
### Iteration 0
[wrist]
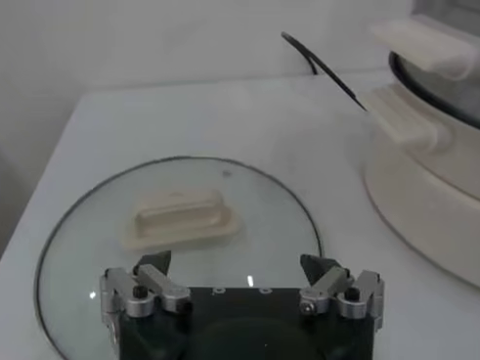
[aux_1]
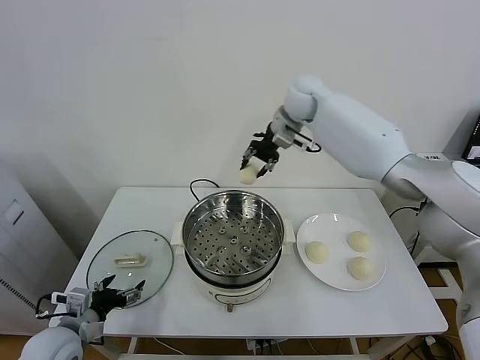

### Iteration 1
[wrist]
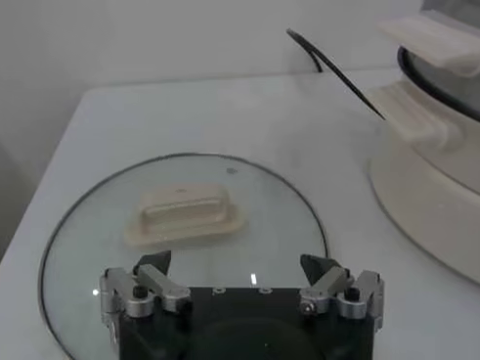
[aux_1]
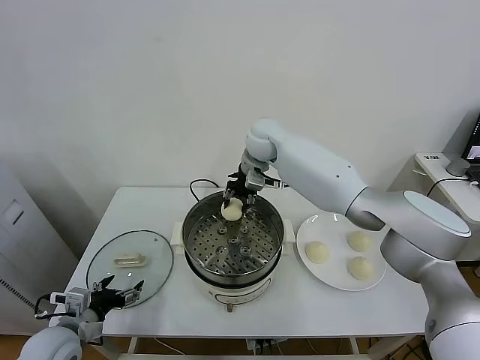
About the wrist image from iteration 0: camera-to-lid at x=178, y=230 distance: 294 millimetres
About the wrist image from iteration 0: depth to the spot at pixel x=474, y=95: 229 millimetres
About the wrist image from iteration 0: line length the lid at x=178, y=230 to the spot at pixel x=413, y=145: 209 millimetres
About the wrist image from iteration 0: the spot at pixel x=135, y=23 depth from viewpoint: 522 millimetres
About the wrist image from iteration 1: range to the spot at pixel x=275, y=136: 464 millimetres
